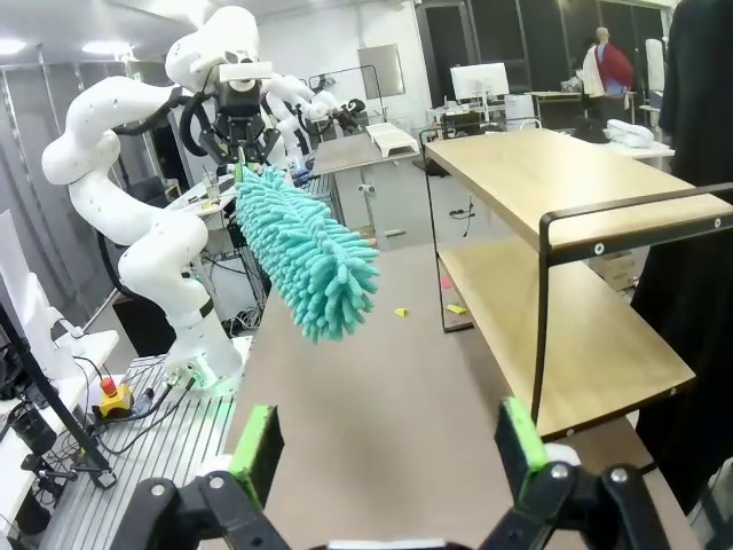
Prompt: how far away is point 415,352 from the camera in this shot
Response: Roughly 72.2 cm

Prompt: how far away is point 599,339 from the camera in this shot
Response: Roughly 39.6 cm

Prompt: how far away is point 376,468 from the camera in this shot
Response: Roughly 52.4 cm

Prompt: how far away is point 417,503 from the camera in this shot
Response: Roughly 45.8 cm

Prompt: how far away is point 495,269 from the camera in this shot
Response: Roughly 57.9 cm

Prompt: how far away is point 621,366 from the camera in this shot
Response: Roughly 35.6 cm

